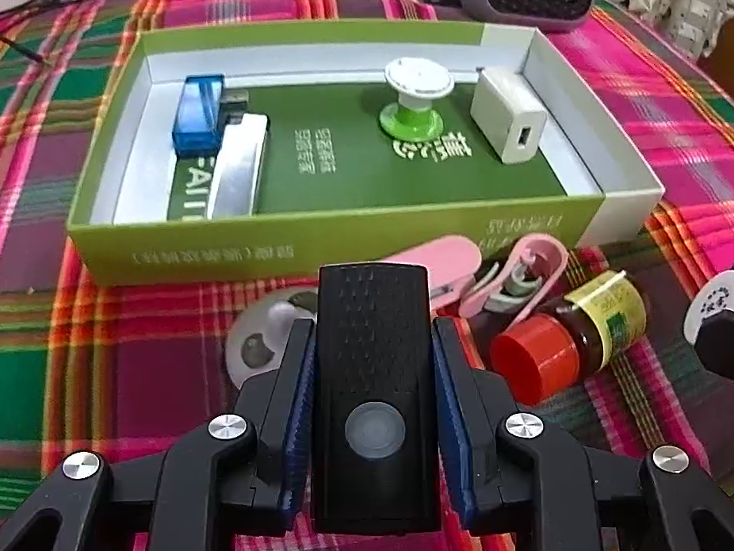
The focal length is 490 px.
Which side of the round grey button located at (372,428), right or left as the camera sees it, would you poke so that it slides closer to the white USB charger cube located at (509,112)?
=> left
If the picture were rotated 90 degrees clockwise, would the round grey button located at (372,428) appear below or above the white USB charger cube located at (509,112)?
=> above
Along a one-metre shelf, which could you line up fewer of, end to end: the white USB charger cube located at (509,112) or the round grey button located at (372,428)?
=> the white USB charger cube
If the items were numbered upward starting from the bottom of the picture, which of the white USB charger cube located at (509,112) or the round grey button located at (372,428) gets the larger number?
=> the white USB charger cube
